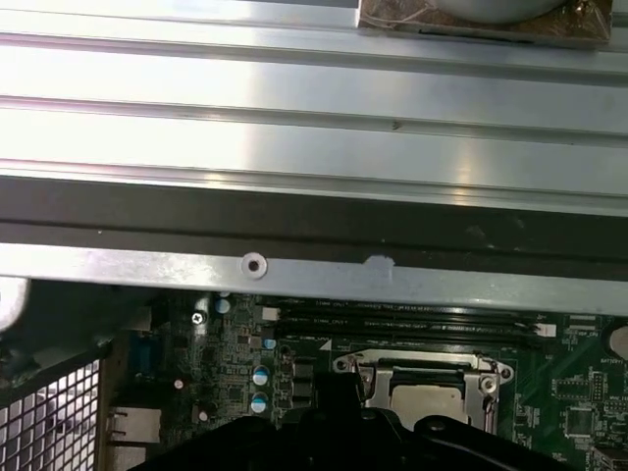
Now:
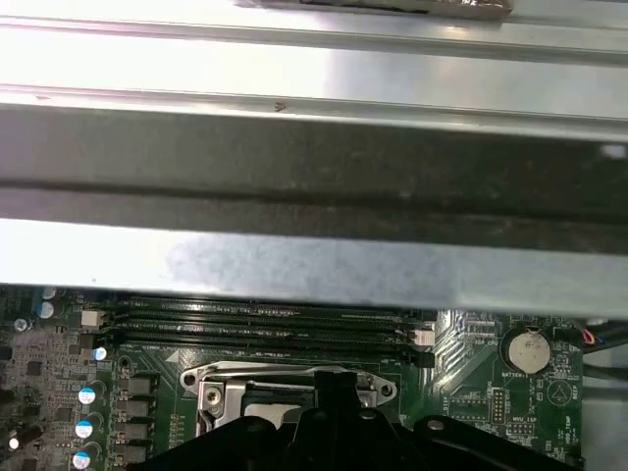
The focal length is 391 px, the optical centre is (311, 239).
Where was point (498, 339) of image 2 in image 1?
[598, 331]
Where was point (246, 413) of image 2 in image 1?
[393, 393]
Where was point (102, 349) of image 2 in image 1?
[272, 340]
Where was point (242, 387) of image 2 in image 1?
[390, 371]
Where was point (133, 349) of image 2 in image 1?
[292, 339]
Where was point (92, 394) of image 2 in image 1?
[265, 377]
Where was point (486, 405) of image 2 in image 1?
[587, 386]
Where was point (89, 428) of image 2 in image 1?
[262, 405]
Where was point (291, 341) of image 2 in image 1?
[427, 333]
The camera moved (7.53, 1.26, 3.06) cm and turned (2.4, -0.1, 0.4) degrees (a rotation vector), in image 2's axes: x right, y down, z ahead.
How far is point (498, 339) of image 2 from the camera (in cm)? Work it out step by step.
In image 1: (598, 331)
Lens distortion: small
Corrected for the turn = (598, 331) rotated by (-2.4, 0.1, -0.4) degrees = (603, 347)
Shift in x = 603 - 498 = 105 px
Pixels from centre = 603 - 311 = 292 px
Depth = (focal length * move right - pixels from centre * move ahead) / shift = (391 * 7.53 - 292 * 3.06) / 105 = (2944.23 - 893.52) / 105 = 2050.71 / 105 = 19.5 cm
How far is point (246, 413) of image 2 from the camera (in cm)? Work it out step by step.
In image 1: (393, 393)
Lens distortion: small
Corrected for the turn = (393, 393) rotated by (-2.4, 0.1, -0.4) degrees = (396, 412)
Shift in x = 396 - 246 = 150 px
Pixels from centre = 396 - 311 = 85 px
Depth = (focal length * move right - pixels from centre * move ahead) / shift = (391 * 7.53 - 85 * 3.06) / 150 = (2944.23 - 260.1) / 150 = 2684.13 / 150 = 17.9 cm
